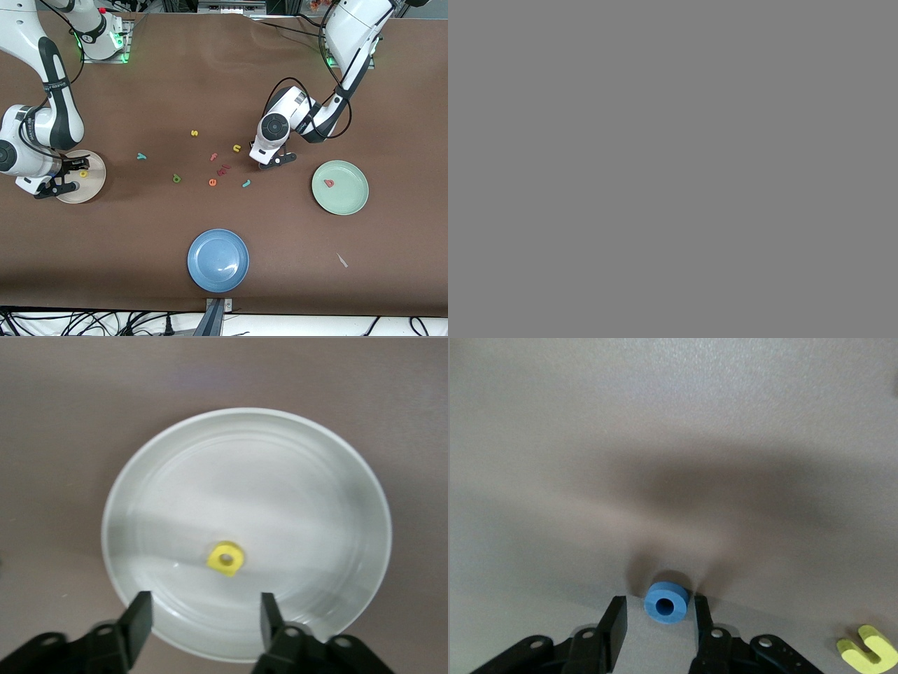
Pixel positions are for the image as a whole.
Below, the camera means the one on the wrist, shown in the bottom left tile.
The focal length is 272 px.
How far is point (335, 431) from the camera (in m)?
0.182
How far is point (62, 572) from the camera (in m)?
0.231
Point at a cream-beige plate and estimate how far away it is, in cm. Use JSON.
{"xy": [336, 485], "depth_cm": 18.3}
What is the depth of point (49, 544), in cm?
22.2
